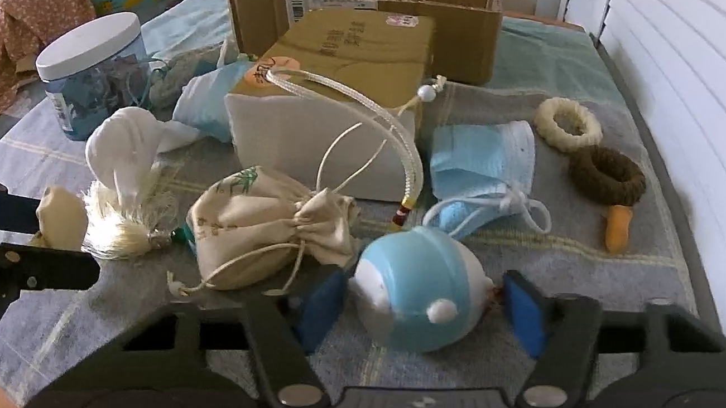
A crop window starts centred on the image; to bring it closer to the white-lidded jar, should it slide right or left? Left
Seen from the camera, does reaching the white-lidded jar from its left put the hand between the blue-and-white round toy and the white-lidded jar? No
Which side of the face mask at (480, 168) do I nudge, right or left, so it ends up closer to the middle of the image? Right
A graduated filter darkens the photo progressively toward its bottom edge. Which of the white-lidded jar or the face mask gets darkened more? The face mask
If depth is the z coordinate along the optical axis, pointing away from the lens, is the depth of the white-lidded jar lower than that of the blue-and-white round toy? No
